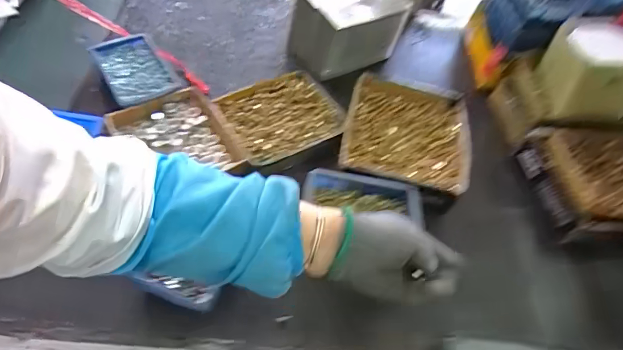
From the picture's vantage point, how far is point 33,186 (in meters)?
0.243

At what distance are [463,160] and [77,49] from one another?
67.1cm

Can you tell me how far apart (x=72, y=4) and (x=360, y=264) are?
2.068 feet

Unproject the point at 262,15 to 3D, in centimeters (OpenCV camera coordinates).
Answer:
(-9.6, -31.0, 82.0)

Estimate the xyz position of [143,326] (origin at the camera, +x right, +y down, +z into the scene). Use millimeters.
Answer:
(-190, 171, 473)

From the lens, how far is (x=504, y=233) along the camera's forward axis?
0.648 metres

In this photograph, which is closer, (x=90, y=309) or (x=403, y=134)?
(x=90, y=309)

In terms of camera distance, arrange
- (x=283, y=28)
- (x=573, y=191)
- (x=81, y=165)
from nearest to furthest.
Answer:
(x=81, y=165)
(x=573, y=191)
(x=283, y=28)

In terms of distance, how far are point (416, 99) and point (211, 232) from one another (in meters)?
0.467

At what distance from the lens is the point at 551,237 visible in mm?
647

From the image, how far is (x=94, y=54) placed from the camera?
65.0 cm

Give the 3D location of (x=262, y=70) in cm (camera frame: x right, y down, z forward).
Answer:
(-8.8, -18.5, 74.9)

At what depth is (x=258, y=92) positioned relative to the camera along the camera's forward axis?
664mm

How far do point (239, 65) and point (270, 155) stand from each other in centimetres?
23.5

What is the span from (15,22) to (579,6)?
3.124ft

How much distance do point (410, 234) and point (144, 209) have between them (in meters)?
0.251

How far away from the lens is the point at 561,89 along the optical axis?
2.220 ft

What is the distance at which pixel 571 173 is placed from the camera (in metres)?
0.662

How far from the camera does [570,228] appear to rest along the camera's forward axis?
2.044ft

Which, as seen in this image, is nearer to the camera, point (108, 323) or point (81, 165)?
point (81, 165)

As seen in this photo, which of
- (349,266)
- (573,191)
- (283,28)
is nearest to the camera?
(349,266)

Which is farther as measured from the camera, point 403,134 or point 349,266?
point 403,134

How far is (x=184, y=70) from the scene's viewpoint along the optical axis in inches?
28.01
